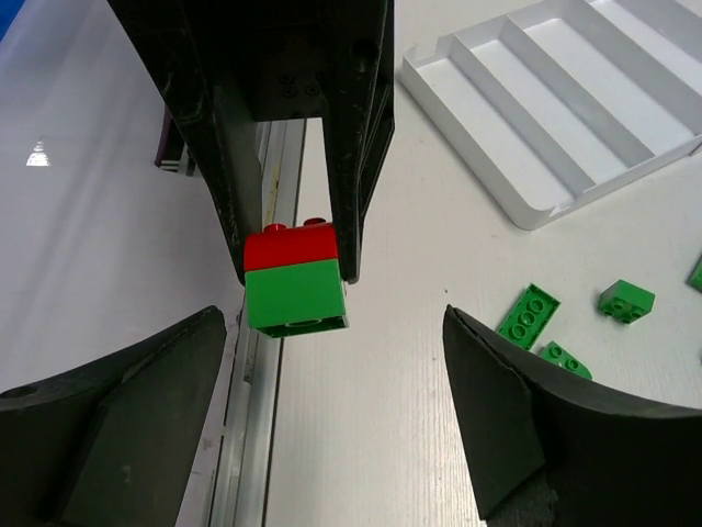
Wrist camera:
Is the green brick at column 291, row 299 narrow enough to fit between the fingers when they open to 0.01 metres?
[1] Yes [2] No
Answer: 2
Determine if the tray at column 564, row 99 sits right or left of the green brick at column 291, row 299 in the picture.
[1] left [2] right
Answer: 2
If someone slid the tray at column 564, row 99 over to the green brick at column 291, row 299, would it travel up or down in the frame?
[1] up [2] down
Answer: 2
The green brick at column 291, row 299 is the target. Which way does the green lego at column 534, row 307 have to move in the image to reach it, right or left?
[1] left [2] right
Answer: 1
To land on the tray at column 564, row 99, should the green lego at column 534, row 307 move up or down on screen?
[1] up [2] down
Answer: 1
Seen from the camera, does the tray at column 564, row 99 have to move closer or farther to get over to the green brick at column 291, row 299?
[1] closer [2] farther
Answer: 1
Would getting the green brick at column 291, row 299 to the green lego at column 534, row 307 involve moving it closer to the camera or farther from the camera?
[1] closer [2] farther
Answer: 2
